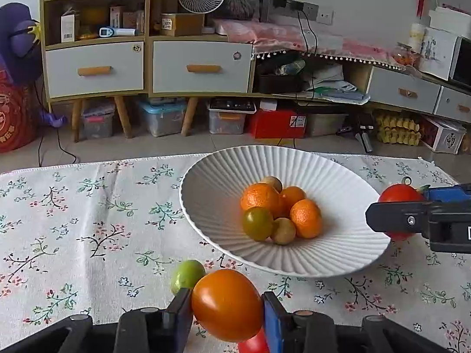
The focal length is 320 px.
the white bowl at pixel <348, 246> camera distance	0.279 metres
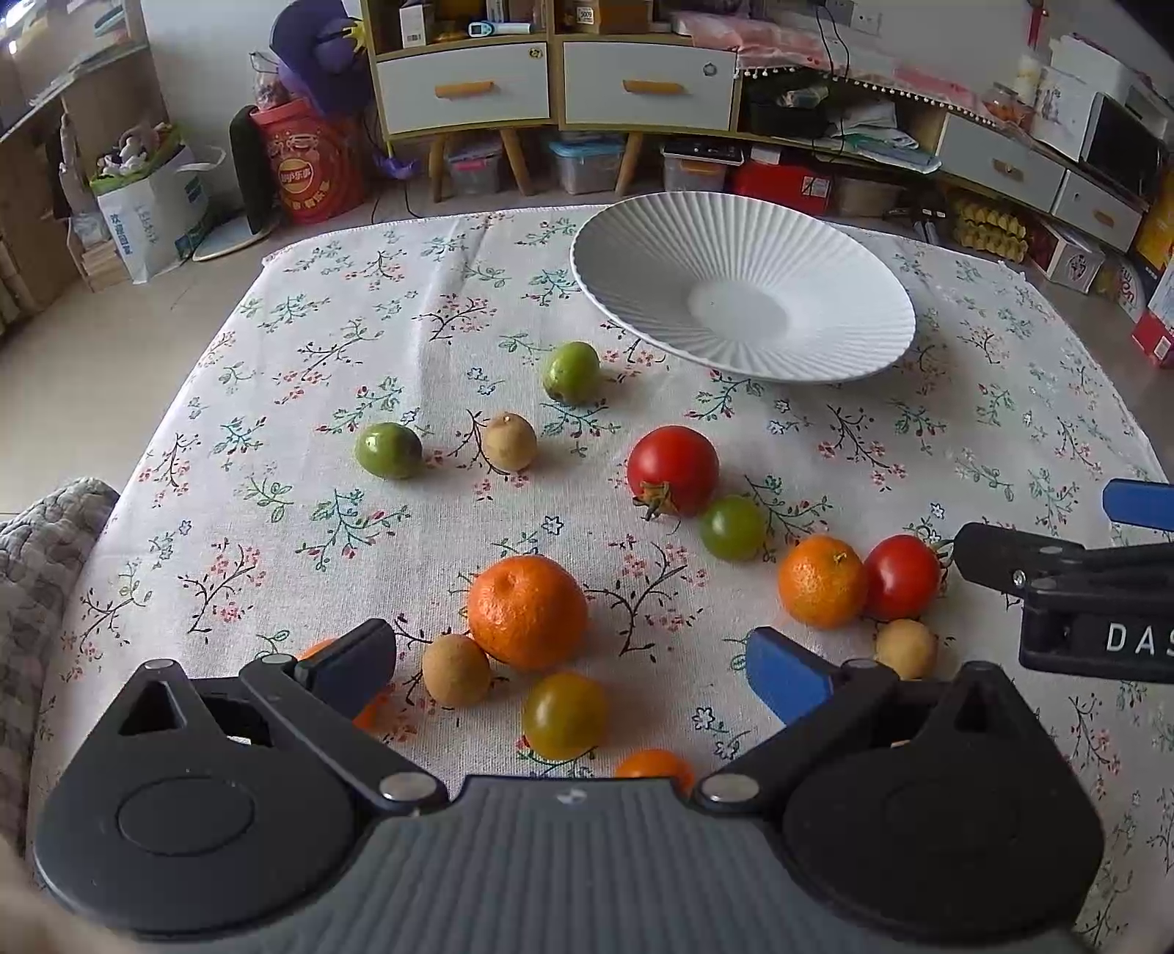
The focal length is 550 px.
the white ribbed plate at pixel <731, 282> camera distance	0.332 metres
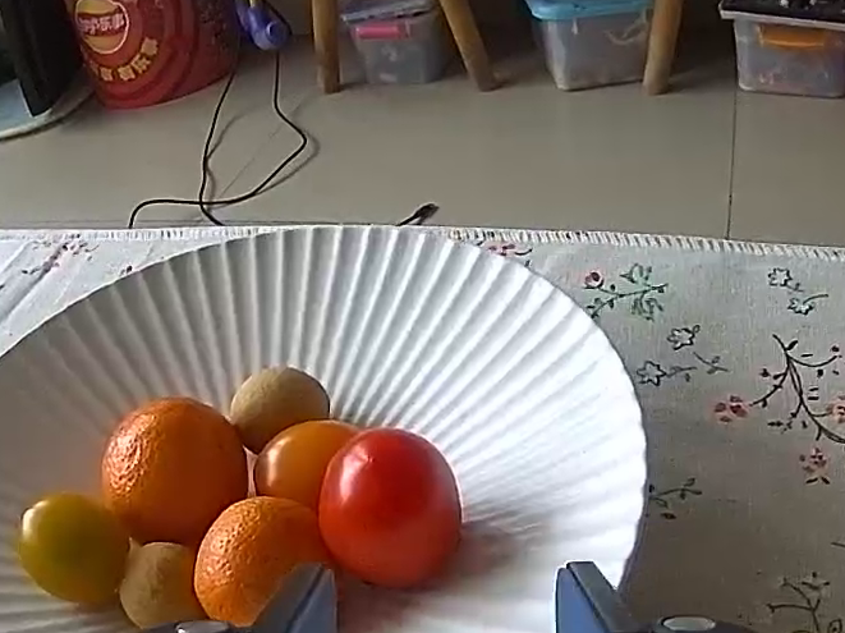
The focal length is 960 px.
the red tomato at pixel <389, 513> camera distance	0.212 metres
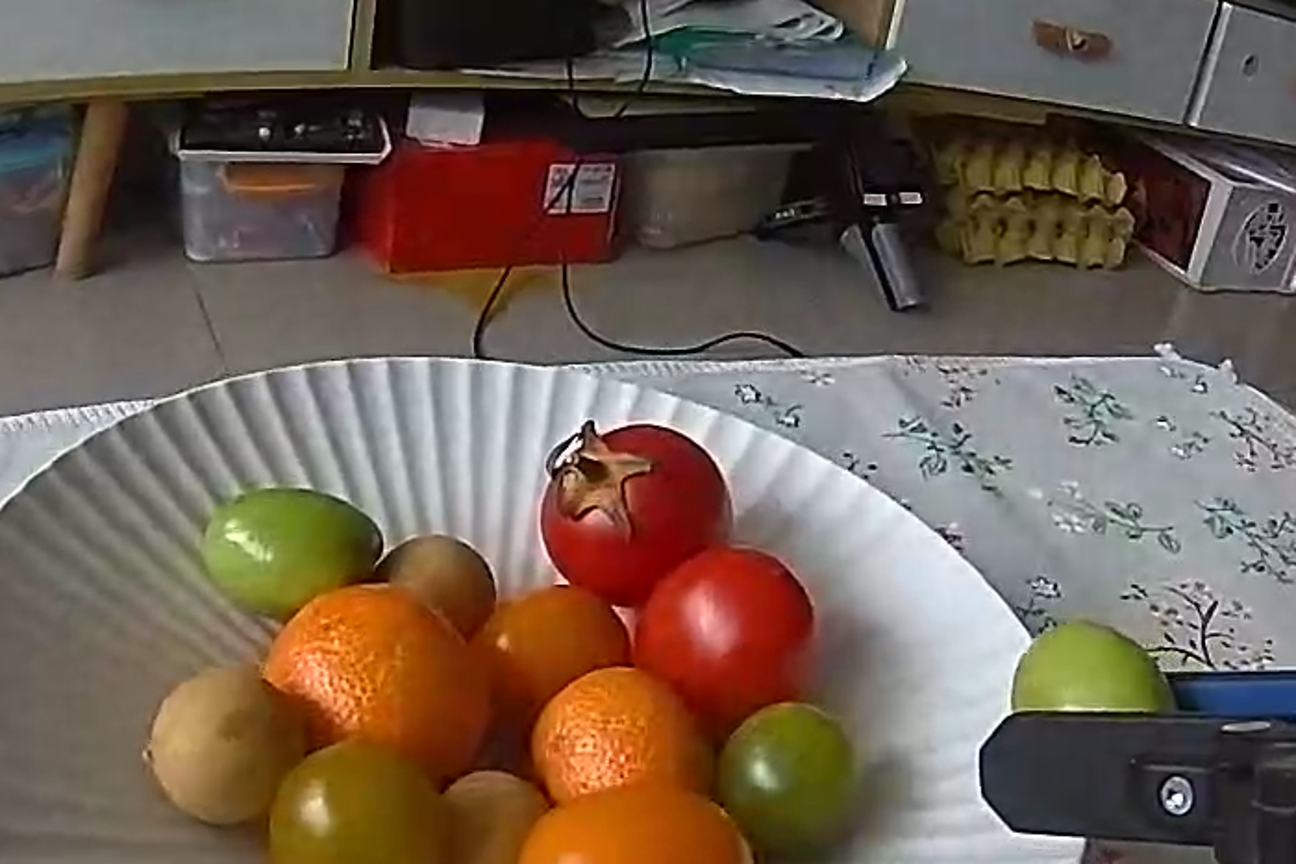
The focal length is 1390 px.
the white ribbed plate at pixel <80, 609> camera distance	0.250 metres
